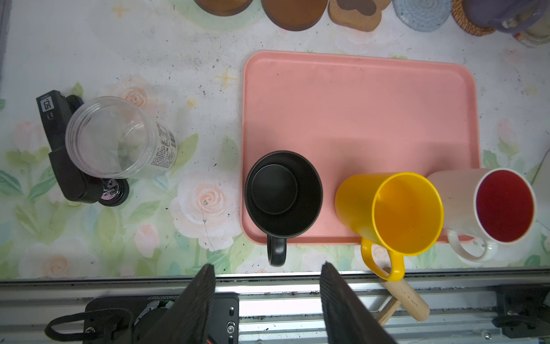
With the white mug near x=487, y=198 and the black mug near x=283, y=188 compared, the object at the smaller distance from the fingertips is the black mug.
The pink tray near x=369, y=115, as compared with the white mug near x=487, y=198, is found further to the left in the image.
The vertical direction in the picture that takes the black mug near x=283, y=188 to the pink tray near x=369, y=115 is up.
